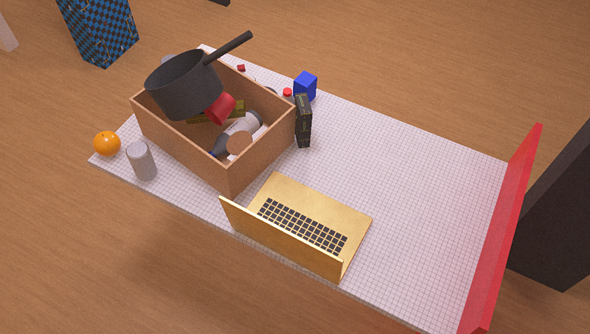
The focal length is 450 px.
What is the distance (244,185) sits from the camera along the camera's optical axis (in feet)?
4.481

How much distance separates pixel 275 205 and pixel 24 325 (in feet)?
4.078

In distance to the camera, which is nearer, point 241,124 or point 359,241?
point 359,241

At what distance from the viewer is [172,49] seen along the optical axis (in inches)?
108.91

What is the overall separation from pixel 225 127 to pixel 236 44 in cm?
37.8

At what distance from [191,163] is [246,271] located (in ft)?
2.513

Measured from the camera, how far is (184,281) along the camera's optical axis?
1.931m

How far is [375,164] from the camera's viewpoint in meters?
1.448

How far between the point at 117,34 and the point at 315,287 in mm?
1828

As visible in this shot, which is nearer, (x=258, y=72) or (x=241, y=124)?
(x=241, y=124)

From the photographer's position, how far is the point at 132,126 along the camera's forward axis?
1.512 m

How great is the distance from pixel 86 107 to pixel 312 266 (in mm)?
1854

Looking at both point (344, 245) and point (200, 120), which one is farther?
point (200, 120)

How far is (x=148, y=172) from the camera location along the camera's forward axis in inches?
53.35

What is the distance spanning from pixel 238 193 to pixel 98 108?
149.2 centimetres

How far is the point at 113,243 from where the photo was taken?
79.66 inches

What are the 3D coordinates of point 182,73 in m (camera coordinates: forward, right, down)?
(1.409, -0.349, -0.291)

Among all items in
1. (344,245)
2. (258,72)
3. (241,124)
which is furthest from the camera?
(258,72)

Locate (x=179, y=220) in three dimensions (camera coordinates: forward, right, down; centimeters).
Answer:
(209.6, -53.3, 24.9)

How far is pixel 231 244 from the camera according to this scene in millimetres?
2035

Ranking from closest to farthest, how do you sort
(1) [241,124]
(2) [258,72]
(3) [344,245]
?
(3) [344,245] < (1) [241,124] < (2) [258,72]

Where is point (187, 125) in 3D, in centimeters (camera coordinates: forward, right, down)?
(151.6, -36.0, -13.8)

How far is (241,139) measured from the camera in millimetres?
1361
